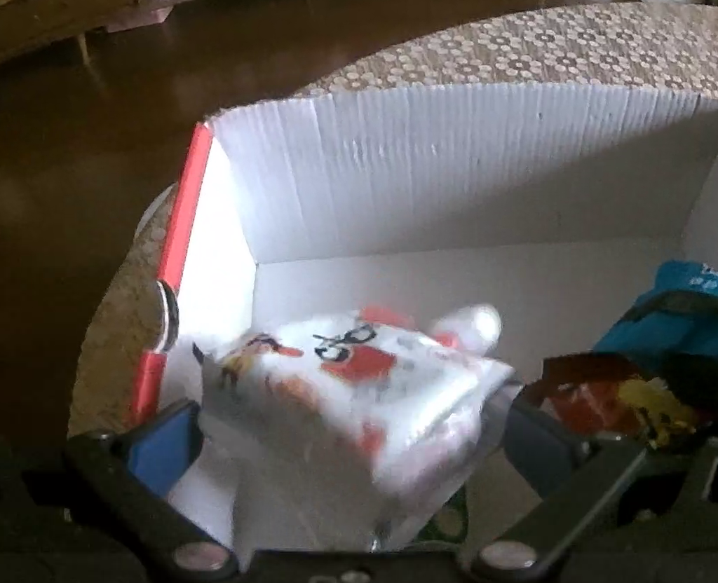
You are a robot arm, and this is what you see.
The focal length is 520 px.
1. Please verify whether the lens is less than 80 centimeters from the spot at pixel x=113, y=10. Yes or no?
no
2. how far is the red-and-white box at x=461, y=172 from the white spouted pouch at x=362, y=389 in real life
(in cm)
around 16.5 centimeters
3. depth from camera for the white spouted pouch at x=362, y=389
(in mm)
around 123 millimeters
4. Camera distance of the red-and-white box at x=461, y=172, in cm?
around 25.6 centimeters
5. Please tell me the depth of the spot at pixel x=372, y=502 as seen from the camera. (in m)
around 0.109 meters
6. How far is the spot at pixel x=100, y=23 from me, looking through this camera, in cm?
around 136.6 centimeters
